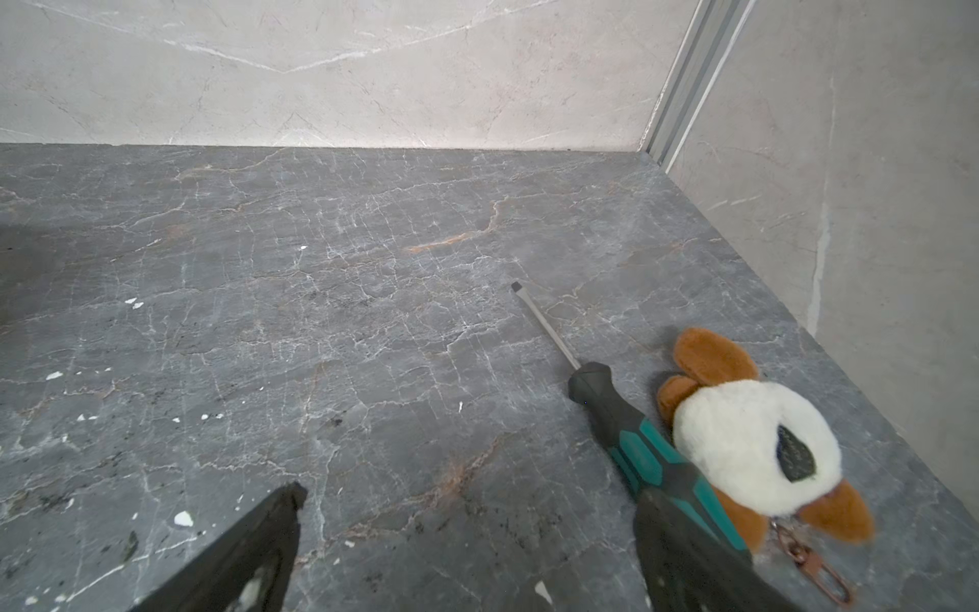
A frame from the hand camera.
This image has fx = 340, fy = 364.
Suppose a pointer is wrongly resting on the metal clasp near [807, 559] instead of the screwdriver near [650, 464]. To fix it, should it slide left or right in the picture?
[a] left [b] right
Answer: a
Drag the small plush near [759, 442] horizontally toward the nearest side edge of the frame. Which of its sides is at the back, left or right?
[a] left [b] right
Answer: a
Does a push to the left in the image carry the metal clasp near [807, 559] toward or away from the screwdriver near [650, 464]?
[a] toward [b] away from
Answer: a
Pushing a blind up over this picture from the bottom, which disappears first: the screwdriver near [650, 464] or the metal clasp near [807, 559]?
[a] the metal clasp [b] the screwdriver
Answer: a
